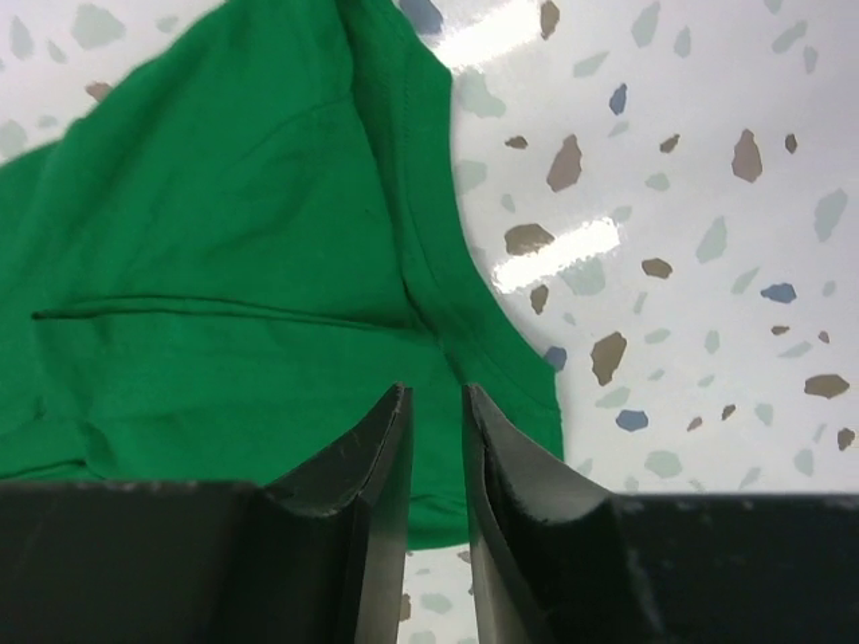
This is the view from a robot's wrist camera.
the green cloth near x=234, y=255 forward distance from tips along the approach axis: 3.4 in
side offset from the jaws to the green cloth: 3.4 in left
